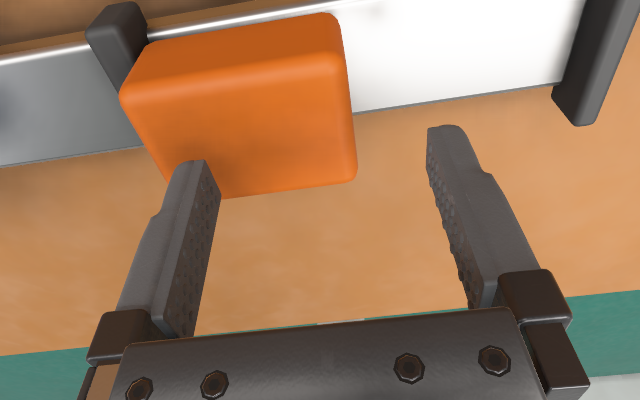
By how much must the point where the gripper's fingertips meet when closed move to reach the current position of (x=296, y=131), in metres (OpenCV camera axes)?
(-0.007, -0.011, 0.007)

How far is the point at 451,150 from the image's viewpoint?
0.363 ft

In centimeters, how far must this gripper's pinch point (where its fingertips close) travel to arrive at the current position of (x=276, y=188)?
3.2

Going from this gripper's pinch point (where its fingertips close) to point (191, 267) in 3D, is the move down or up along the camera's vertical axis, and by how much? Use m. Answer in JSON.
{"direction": "down", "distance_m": 0.030}

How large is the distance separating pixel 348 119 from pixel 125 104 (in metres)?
0.072

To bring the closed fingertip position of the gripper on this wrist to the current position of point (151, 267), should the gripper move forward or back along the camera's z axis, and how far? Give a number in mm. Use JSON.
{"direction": "back", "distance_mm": 32}

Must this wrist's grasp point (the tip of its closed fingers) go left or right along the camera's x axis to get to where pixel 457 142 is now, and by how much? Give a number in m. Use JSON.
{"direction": "right", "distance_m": 0.039}

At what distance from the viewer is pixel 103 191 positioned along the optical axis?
0.253 meters

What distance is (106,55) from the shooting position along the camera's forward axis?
144 mm

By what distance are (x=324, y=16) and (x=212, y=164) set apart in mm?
66

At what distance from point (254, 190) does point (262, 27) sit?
0.059 m

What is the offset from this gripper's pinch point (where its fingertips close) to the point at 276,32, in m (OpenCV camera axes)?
(-0.014, -0.045, 0.007)

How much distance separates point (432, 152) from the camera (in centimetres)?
11.8

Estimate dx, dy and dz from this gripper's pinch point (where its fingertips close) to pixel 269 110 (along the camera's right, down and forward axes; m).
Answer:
(-0.016, -0.017, 0.001)

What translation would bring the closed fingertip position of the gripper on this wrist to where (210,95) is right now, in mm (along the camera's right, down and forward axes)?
(-33, -21, -4)

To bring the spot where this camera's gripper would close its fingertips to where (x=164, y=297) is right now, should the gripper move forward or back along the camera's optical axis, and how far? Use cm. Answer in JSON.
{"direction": "back", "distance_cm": 3.8}

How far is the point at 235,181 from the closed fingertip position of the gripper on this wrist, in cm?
3.9

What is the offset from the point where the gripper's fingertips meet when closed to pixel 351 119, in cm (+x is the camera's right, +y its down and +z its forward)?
(1.2, -1.6, 0.9)

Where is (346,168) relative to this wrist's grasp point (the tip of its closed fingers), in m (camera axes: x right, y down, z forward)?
(0.011, 0.000, 0.020)

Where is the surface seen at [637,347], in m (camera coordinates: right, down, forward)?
(1.963, 0.912, 2.487)
